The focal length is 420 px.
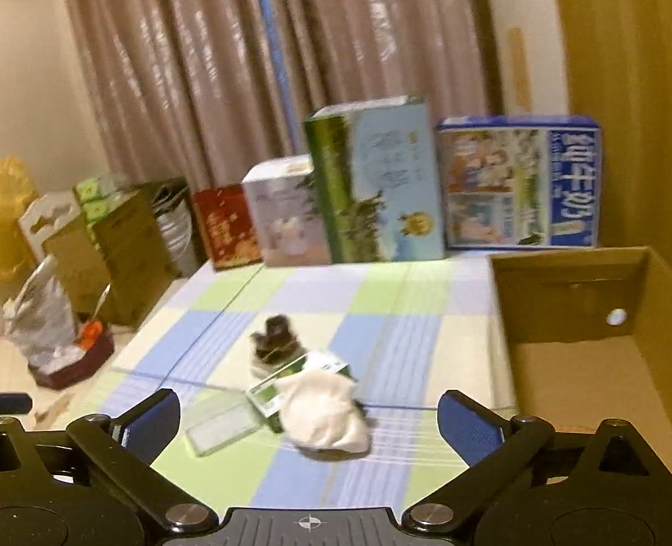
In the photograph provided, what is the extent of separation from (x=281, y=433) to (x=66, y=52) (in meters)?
2.148

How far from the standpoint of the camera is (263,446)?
422mm

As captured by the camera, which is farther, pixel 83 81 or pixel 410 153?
pixel 83 81

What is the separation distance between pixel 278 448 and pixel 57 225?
1452mm

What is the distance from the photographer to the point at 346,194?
0.680 metres

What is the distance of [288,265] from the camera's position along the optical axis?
2.542 ft

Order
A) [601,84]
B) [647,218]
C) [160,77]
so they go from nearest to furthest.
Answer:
1. [601,84]
2. [647,218]
3. [160,77]

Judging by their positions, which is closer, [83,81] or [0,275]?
[0,275]

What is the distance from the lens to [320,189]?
686 mm

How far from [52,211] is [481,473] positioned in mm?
1754

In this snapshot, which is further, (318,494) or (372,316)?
(372,316)

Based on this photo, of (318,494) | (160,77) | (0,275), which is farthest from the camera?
(160,77)

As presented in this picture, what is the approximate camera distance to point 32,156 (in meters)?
1.495

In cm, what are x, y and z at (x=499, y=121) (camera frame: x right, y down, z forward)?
(26.5, -24.5, 60.5)

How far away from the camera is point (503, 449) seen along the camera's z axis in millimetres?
75

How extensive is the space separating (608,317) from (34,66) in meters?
2.268

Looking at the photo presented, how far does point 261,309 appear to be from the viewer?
670 mm

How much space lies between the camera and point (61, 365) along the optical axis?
38.89 inches

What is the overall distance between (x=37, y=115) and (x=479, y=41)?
190.8 cm

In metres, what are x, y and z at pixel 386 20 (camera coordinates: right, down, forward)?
(0.188, -0.884, 1.269)

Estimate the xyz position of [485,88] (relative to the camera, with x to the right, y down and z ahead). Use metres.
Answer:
(0.539, -0.660, 1.323)

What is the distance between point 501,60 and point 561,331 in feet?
3.805

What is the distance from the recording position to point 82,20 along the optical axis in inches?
57.64
